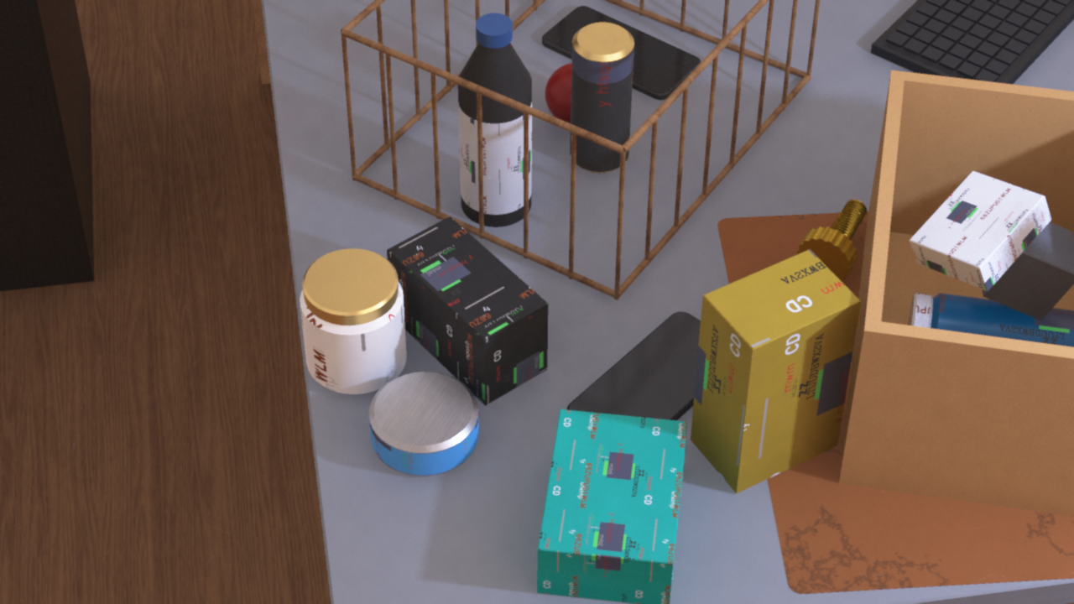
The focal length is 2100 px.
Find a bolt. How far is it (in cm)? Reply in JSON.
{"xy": [836, 240], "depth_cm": 174.9}
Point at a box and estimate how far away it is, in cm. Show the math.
Location: (773, 369)
Edges: (696, 365), (848, 378)
Size in the image = √((848 − 696)² + (378 − 365)²) = 153 px
True size ≈ 11.5 cm
Depth = focal length × true size ÷ size in the image = 2100 × 11.5 ÷ 153 = 157.8 cm
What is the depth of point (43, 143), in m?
2.697
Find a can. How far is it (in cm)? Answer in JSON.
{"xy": [602, 92], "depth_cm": 180.4}
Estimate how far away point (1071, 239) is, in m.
1.646
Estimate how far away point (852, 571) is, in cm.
156.3
